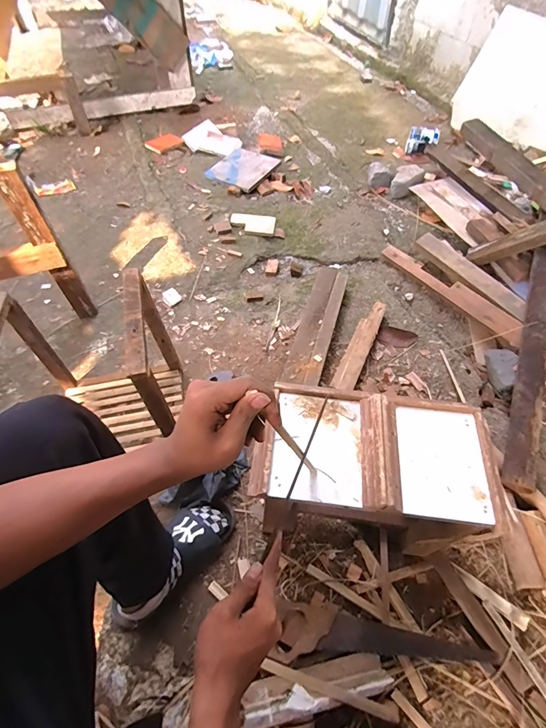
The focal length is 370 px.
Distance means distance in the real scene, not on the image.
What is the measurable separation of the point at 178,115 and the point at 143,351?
6.388ft

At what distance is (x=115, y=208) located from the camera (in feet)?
5.087

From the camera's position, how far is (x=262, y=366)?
1.052 m

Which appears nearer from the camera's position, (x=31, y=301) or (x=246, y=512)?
(x=246, y=512)

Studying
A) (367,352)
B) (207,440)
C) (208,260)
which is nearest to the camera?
(207,440)

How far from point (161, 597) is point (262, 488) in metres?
0.330

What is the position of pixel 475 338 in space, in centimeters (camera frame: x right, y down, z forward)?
(60.6, -7.6, 110.9)

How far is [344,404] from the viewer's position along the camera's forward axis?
2.077ft

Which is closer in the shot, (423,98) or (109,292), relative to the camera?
(109,292)

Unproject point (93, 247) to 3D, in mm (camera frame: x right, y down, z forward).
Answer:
(-673, -435, 1387)

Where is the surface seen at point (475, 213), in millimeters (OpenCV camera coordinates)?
(733, -543, 1341)

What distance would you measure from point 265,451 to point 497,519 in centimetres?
34.4

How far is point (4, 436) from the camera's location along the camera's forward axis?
1.299 feet

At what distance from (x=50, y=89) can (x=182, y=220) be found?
44.09 inches

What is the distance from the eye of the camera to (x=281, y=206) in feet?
5.069

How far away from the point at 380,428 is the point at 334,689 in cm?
45.4

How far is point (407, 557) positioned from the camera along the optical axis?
0.767 meters

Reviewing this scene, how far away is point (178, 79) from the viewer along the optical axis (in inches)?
79.40

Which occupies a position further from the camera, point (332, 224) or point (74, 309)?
point (332, 224)

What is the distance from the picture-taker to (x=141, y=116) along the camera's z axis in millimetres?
2026

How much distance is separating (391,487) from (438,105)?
7.629 feet

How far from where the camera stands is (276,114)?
2.072 meters

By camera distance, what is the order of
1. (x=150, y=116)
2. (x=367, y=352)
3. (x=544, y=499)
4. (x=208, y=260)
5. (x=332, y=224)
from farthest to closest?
(x=150, y=116), (x=332, y=224), (x=208, y=260), (x=367, y=352), (x=544, y=499)
